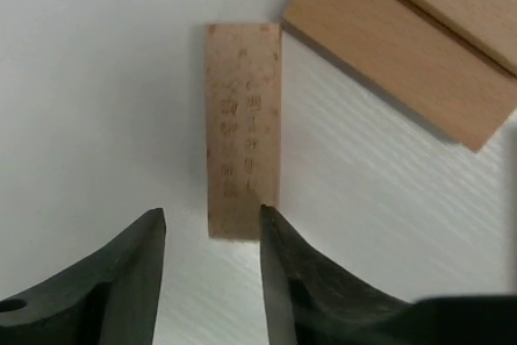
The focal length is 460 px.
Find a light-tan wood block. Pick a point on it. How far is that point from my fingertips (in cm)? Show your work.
Where the fingertips would meet: pixel (211, 217), depth ~ 14.9 cm
Light-tan wood block: pixel (244, 52), depth ~ 14.8 cm
Ahead = object depth - fingertip depth = 14.8 - 14.9 = -0.1 cm
Right of the fingertips ~ 1.1 cm
Down from the fingertips ~ -5.3 cm
Distance = sqrt(ahead**2 + right**2 + down**2) = sqrt((-0.1)**2 + 1.1**2 + (-5.3)**2) = 5.4 cm
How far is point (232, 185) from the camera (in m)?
0.161
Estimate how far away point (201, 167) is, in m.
0.176
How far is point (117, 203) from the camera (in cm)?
18.6
